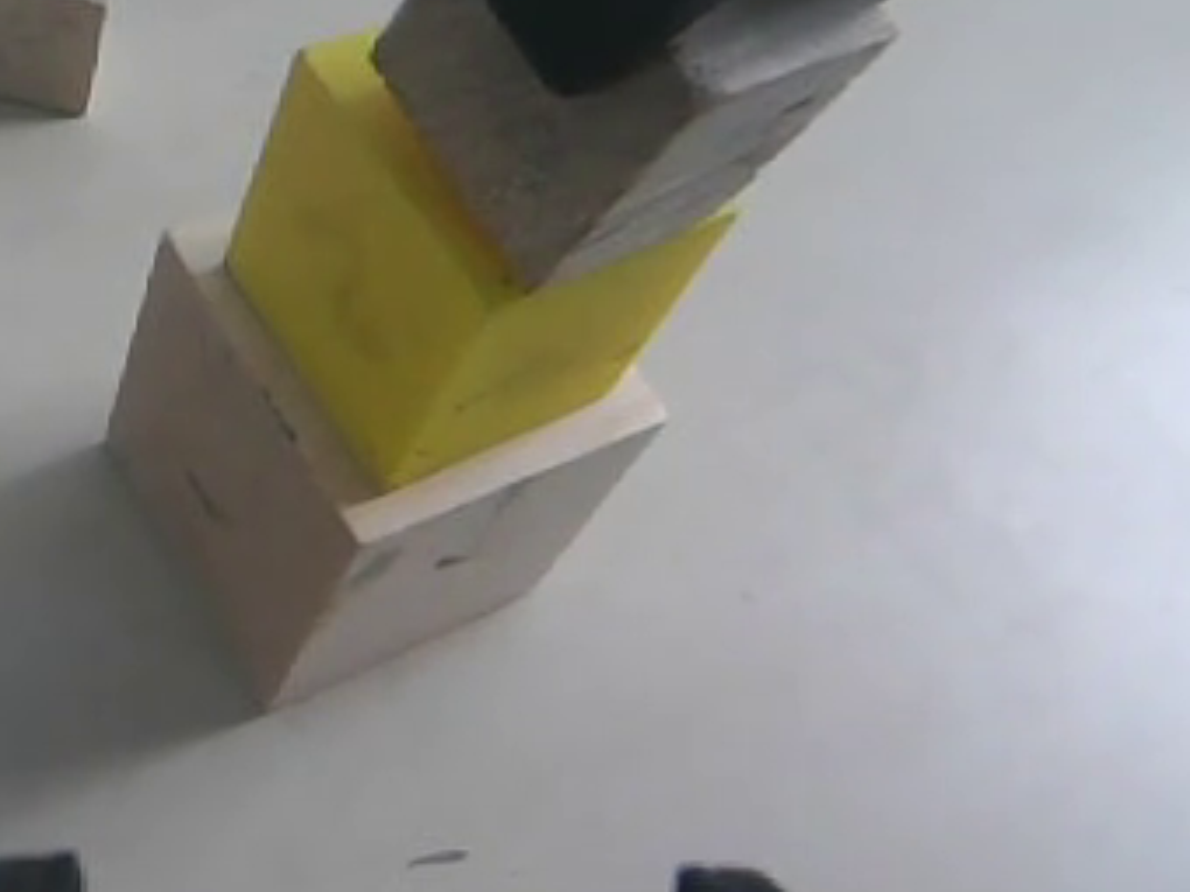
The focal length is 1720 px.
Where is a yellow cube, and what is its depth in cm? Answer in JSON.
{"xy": [365, 267], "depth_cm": 30.1}
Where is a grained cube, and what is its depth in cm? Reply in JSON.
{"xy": [575, 180], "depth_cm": 25.9}
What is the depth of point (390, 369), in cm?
30.6
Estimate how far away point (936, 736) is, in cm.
43.2
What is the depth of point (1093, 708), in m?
0.450
